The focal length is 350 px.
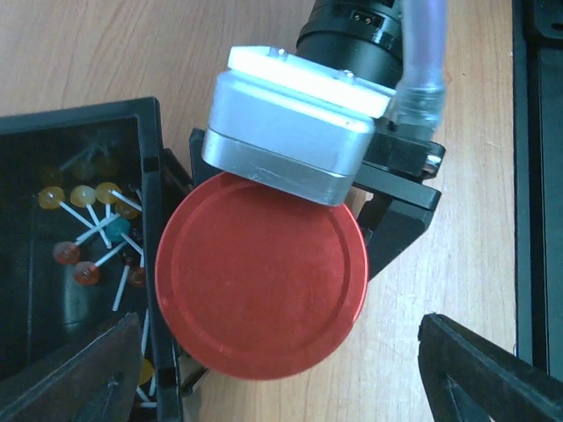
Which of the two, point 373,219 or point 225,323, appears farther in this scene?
point 373,219

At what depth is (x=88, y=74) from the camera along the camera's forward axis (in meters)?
0.253

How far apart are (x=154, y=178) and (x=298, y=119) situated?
0.090 metres

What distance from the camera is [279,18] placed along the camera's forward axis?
0.872ft

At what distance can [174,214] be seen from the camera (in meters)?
0.104

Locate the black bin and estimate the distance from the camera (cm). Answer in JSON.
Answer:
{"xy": [151, 176], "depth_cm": 15.2}

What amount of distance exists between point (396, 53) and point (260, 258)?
0.112m

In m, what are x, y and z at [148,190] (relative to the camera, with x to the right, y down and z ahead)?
(-0.057, -0.010, 0.150)

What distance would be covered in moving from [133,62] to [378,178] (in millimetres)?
214

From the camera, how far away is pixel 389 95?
89 millimetres

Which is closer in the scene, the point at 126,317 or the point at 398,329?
the point at 126,317

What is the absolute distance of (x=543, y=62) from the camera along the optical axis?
256 mm

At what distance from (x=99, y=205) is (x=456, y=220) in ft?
0.772

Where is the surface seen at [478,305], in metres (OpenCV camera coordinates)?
(0.126, 0.058, 0.214)

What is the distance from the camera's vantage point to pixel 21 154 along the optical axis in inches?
6.87

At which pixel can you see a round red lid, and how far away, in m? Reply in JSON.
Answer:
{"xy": [261, 275], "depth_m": 0.100}

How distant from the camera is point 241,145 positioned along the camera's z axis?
9.0 centimetres

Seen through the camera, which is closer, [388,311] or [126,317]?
[126,317]

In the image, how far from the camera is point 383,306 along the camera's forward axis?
21.4 cm
